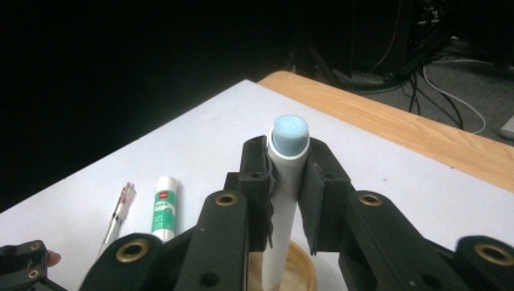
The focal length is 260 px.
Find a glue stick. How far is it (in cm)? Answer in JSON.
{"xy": [165, 206], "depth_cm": 30.8}
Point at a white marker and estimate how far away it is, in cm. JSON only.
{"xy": [287, 165], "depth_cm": 8.9}
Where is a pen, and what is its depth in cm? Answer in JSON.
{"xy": [127, 195], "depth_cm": 35.7}
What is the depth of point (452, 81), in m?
1.457
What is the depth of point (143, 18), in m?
0.959
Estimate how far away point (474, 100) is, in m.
1.313
